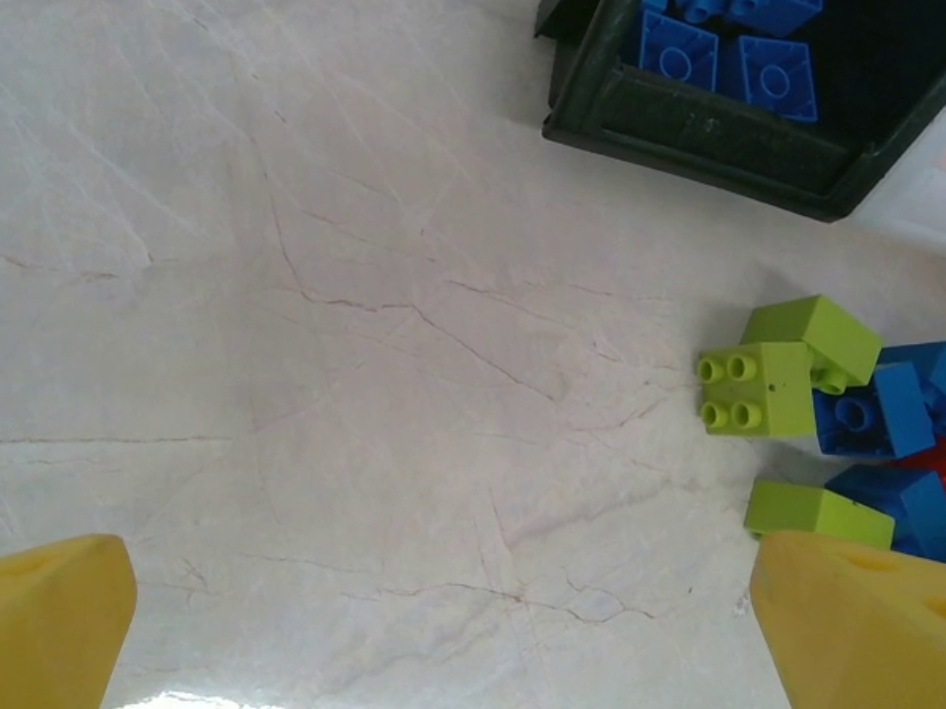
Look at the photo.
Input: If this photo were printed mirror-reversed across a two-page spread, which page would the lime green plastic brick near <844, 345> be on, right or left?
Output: Left.
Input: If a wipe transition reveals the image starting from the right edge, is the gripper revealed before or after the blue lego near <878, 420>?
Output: After.
